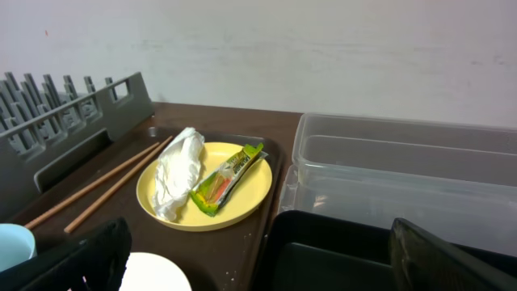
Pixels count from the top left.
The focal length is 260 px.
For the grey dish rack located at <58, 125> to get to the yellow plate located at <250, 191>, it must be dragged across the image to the right.
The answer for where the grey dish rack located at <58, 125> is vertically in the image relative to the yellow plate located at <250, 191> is up.
